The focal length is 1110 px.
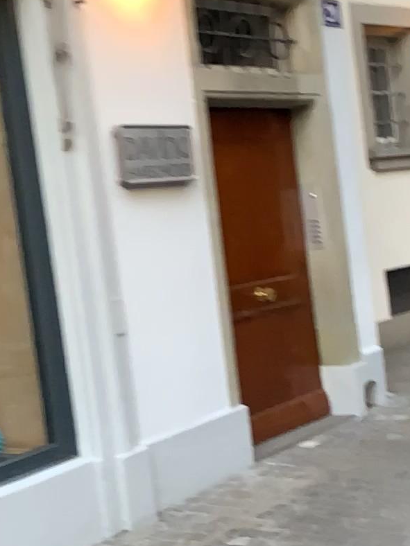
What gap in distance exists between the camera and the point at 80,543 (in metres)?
4.60

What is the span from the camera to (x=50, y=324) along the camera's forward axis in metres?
4.74

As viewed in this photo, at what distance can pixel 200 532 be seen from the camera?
458 centimetres

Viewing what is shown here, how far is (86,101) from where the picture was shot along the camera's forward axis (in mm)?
4816

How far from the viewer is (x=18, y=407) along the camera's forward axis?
4893mm

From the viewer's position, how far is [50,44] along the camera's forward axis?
469cm
